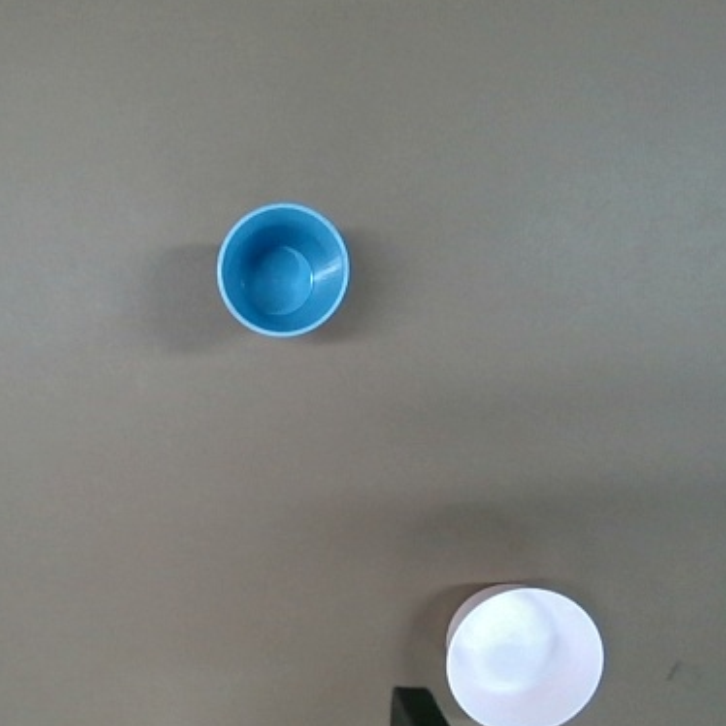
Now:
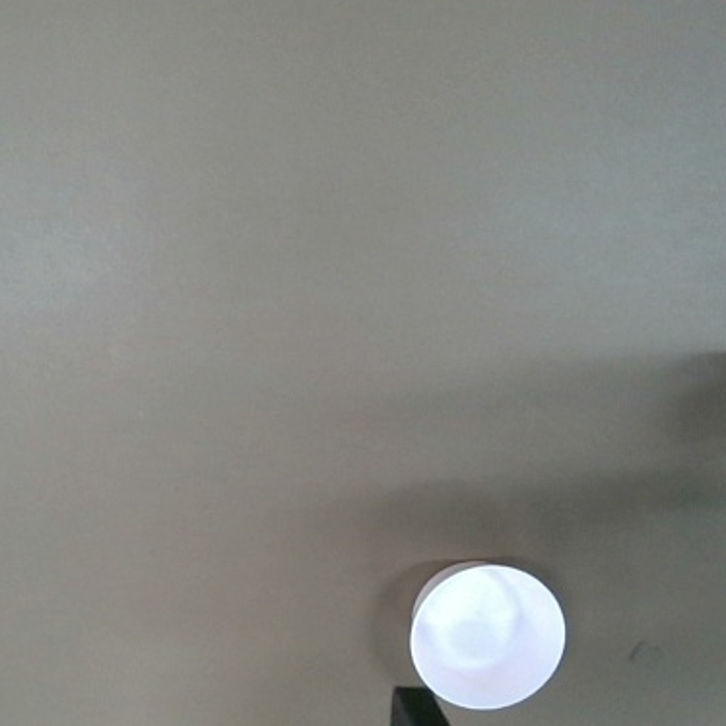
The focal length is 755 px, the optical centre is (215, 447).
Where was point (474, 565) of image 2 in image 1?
[509, 588]
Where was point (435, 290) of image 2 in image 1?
[461, 313]
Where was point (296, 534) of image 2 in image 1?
[327, 561]
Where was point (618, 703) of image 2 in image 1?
[658, 724]
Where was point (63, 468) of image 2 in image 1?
[92, 501]
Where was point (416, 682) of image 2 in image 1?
[452, 707]
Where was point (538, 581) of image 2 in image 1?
[574, 603]
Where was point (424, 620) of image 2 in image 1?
[459, 644]
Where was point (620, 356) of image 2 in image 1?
[649, 373]
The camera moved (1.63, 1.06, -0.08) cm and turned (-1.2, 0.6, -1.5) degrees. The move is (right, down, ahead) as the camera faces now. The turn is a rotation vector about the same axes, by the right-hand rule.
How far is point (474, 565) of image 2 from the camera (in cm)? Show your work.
In image 1: (509, 588)
Lens distortion: small
Without the rotation = (509, 588) rotated by (1.2, -0.6, 1.5) degrees = (495, 579)
Shift in x = 495 - 474 = 21 px
Pixels from centre = 495 - 215 = 280 px
Depth = (focal length × move right - pixels from centre × move ahead) / shift = (755 × 1.63 - 280 × (-0.08)) / 21 = (1230.65 - (-22.4)) / 21 = 1253.05 / 21 = 59.7 cm
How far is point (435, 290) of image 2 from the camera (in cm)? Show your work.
In image 1: (461, 313)
Lens distortion: small
Without the rotation = (461, 313) rotated by (1.2, -0.6, 1.5) degrees = (457, 304)
Shift in x = 457 - 435 = 22 px
Pixels from centre = 457 - 215 = 242 px
Depth = (focal length × move right - pixels from centre × move ahead) / shift = (755 × 1.63 - 242 × (-0.08)) / 22 = (1230.65 - (-19.36)) / 22 = 1250.01 / 22 = 56.8 cm
